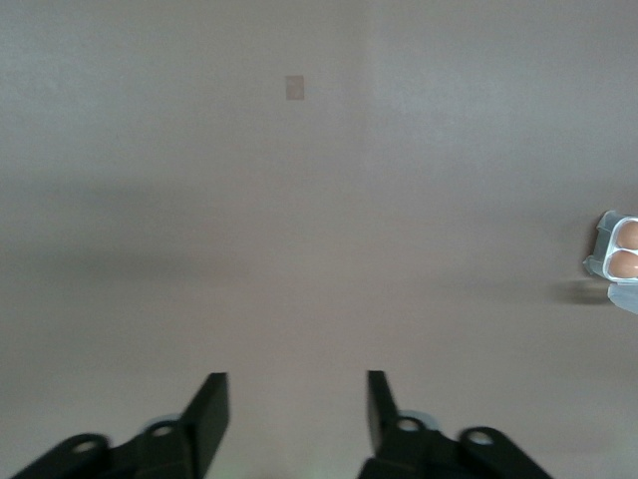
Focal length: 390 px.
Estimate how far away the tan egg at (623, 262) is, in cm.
57.8
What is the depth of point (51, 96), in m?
0.465
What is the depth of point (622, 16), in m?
0.510
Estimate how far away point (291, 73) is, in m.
0.486
